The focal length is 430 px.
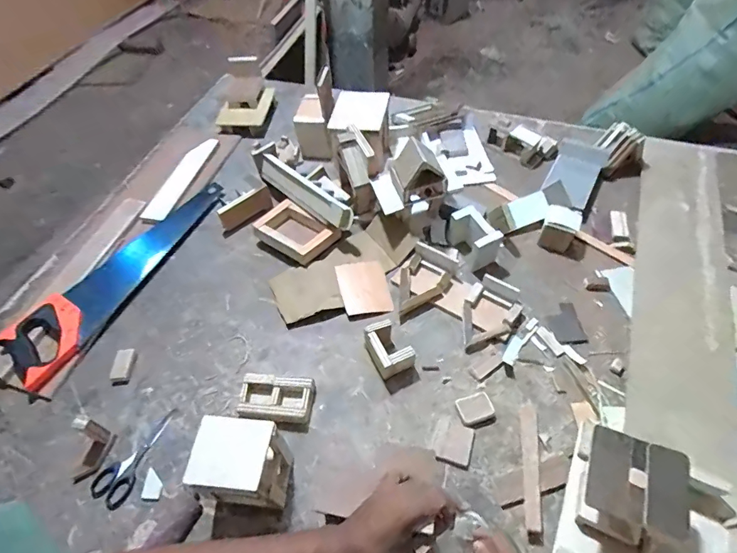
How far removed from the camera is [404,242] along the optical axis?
871mm

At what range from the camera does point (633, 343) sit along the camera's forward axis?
736 millimetres

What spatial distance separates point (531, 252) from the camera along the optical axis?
2.873 feet

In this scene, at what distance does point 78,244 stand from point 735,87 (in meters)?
2.679

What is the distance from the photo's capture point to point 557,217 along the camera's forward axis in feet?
2.835

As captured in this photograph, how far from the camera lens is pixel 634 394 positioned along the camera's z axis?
682mm

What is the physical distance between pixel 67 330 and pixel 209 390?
30.7 cm

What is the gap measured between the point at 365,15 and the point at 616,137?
105.2cm

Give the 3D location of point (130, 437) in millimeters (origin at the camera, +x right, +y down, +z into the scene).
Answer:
(-381, 259, 679)

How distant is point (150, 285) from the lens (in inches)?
33.76

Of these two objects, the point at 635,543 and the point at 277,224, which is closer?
the point at 635,543

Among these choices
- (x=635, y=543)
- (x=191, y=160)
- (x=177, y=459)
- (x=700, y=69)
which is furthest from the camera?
(x=700, y=69)

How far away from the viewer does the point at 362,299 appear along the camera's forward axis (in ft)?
2.672

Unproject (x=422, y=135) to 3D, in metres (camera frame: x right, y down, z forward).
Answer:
(0.131, -0.341, 1.055)

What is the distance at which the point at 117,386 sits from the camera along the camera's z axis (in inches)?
29.04

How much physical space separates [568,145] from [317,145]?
23.42 inches

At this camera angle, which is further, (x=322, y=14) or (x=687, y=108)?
(x=687, y=108)

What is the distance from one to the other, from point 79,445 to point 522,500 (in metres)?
0.682

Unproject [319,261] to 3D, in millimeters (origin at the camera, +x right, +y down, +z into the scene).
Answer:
(-98, -29, 859)

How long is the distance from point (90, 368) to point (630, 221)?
109.8 centimetres

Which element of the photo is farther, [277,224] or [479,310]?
[277,224]

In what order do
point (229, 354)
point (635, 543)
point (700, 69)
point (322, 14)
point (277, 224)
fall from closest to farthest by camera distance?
point (635, 543) → point (229, 354) → point (277, 224) → point (322, 14) → point (700, 69)

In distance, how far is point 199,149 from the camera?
1.086 meters
